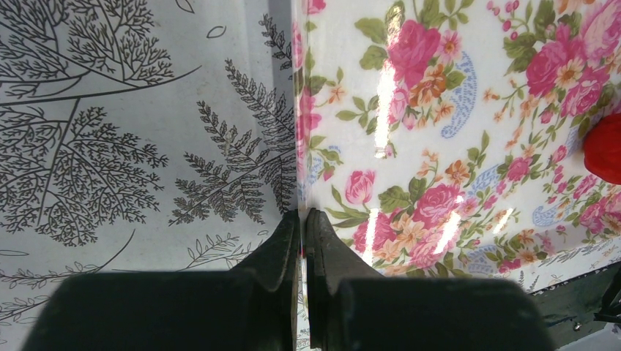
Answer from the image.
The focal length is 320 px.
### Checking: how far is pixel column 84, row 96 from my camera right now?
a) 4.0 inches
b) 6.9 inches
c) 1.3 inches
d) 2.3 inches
a

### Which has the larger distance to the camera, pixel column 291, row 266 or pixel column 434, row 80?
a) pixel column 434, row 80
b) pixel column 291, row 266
a

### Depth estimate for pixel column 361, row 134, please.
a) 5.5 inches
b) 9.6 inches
a

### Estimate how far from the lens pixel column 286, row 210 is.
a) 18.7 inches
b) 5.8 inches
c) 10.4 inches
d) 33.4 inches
b

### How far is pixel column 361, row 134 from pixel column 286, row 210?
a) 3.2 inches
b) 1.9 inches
b

